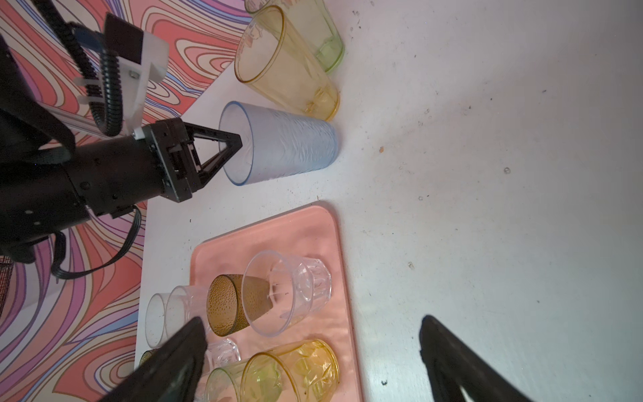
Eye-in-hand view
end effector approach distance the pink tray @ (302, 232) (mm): 223
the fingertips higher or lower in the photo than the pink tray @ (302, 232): lower
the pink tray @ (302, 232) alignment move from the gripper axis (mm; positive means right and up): (-6, -106)
